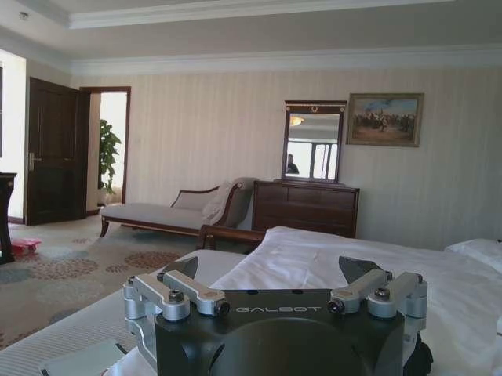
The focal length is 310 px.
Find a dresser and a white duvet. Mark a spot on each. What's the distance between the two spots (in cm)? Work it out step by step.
Dresser: at (323, 207), depth ~ 334.3 cm
White duvet: at (293, 258), depth ~ 129.0 cm
Gap in the image plane ~ 61.0 cm
Depth gap = 334.3 - 129.0 = 205.3 cm
Distance = sqrt(gap in the image plane**2 + depth gap**2) = sqrt(61.0**2 + 205.3**2) = 214.2 cm
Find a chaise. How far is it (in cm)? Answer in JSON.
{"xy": [220, 205], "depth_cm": 351.6}
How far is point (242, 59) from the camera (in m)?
4.025
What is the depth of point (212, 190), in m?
4.130
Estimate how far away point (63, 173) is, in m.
4.578
